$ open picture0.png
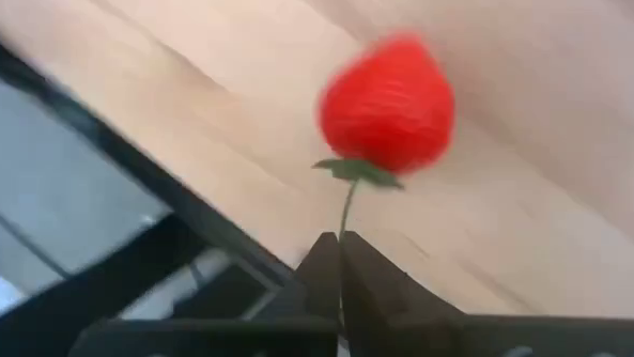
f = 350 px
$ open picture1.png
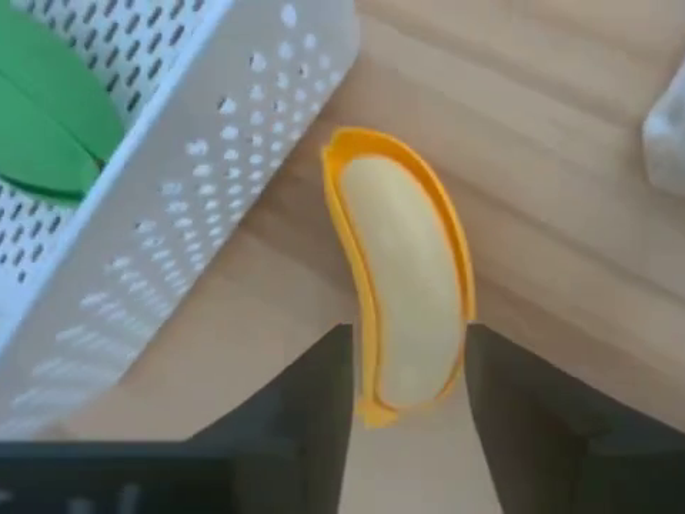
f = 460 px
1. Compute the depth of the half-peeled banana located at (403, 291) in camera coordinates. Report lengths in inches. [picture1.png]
5.1
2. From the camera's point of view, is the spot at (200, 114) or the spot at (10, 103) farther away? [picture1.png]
spot at (10, 103)
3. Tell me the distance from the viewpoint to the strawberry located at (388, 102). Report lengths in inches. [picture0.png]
4.2
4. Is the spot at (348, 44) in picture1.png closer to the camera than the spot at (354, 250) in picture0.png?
no
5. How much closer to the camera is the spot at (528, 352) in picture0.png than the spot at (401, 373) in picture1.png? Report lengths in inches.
3.8
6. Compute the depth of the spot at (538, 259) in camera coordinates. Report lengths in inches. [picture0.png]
5.5
